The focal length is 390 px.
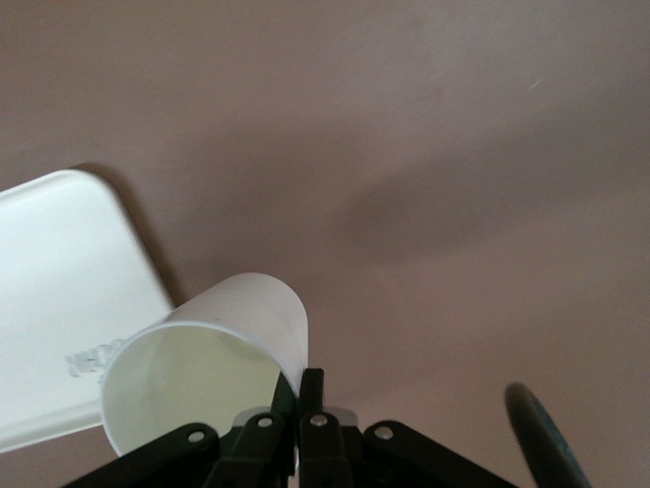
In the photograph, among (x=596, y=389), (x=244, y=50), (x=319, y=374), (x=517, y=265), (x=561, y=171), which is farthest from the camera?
(x=596, y=389)

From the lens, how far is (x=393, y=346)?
13.35 inches

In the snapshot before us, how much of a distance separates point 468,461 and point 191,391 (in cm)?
13.6

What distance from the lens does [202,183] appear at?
0.298 m

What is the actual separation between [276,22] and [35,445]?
0.449m

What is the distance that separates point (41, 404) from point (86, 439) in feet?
0.180

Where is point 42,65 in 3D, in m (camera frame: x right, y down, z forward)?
(-0.201, -0.127, 0.275)

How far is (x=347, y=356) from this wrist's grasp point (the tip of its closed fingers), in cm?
18.6

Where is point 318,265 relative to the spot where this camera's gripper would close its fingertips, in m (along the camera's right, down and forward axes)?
(0.004, -0.043, 0.153)

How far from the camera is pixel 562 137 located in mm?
281

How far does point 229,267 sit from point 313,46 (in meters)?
0.177

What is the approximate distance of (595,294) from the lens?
12.53 inches

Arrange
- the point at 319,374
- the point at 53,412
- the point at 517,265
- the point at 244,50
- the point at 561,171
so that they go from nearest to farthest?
the point at 319,374 < the point at 244,50 < the point at 561,171 < the point at 517,265 < the point at 53,412

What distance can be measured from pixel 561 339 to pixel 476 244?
0.385 ft

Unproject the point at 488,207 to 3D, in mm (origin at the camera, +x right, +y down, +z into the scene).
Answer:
(122, -29, 298)

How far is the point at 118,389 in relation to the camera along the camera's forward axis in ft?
0.494

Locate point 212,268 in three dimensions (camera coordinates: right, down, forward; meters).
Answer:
(-0.093, 0.019, 0.320)

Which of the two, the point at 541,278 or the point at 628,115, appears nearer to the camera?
the point at 628,115

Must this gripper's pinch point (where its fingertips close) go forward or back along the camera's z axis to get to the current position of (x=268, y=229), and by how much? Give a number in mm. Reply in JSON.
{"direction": "forward", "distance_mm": 145}

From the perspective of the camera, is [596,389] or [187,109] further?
[596,389]

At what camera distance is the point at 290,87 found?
0.275 m

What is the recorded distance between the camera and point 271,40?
0.265 metres

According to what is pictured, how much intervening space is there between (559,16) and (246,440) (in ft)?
1.008

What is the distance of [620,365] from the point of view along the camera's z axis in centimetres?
33.9

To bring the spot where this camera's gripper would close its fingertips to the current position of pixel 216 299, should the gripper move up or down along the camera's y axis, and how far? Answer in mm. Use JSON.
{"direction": "up", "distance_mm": 38}

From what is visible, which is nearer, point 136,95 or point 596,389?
point 136,95

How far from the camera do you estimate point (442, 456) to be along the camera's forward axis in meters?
0.098
